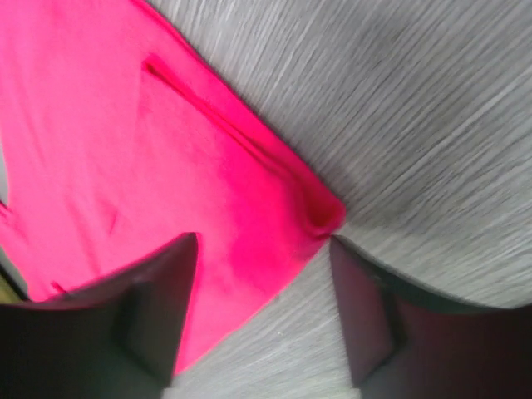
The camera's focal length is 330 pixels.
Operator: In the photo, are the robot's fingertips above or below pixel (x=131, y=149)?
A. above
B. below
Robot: B
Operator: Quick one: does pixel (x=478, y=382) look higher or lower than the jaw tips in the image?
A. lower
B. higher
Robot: A
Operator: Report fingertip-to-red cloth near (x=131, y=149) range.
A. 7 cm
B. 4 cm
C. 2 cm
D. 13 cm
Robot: D
